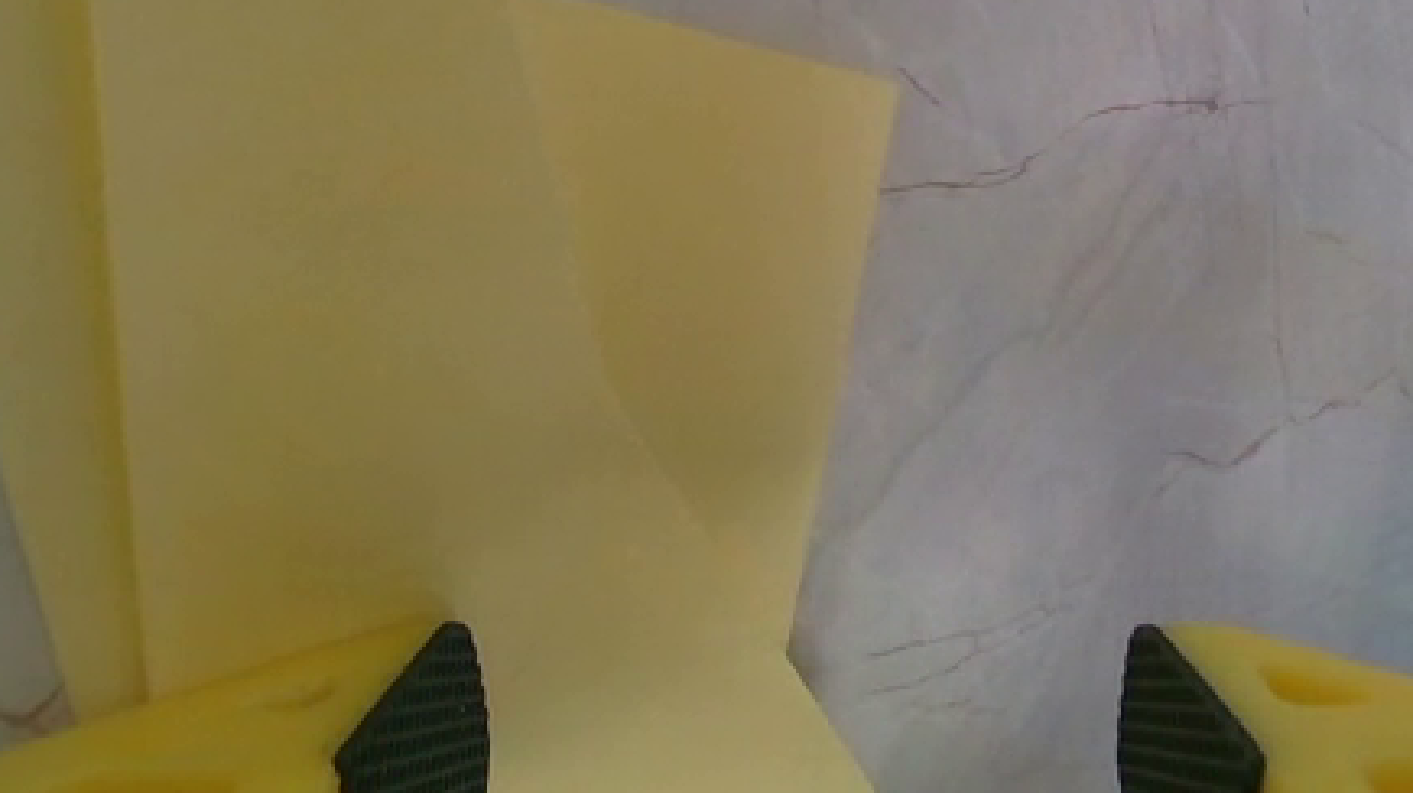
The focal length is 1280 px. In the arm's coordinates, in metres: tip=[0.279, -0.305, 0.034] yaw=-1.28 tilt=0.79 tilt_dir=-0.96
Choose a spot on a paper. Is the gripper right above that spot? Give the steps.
Paper: pixel (316, 238)
Where the gripper would land: (645, 601)
Gap right in the picture ≈ -0.025 m
Gap up in the picture ≈ 0.036 m
Picture right, in the arm's axes = (cos(yaw), sin(yaw)) = (cos(-1.28), sin(-1.28)) = (0.287, -0.958)
Picture up, in the arm's axes = (-sin(yaw), cos(yaw)) = (0.958, 0.287)
Move = gap right × picture right + gap up × picture up = -0.025 × (0.287, -0.958) + 0.036 × (0.958, 0.287) = (0.027, 0.034) m
New position = tip + move = (0.279, -0.305) + (0.027, 0.034) = (0.306, -0.271) m
Length of the move = √(0.027² + 0.034²) = 0.043 m
Lined up (within 0.02 m)? 0.043 ≥ 0.02, so no
